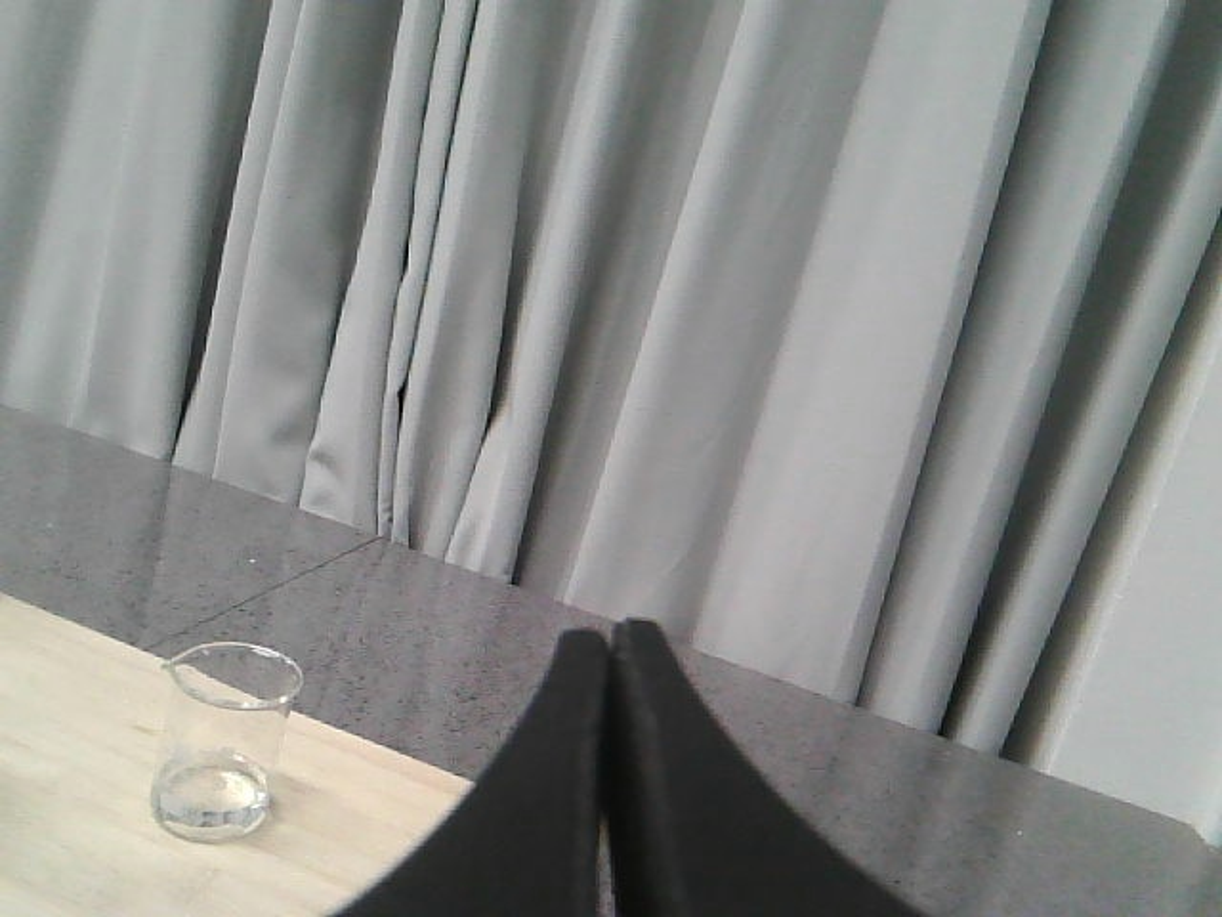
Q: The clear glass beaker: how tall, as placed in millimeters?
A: roughly 61 mm
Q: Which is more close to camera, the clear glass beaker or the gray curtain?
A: the clear glass beaker
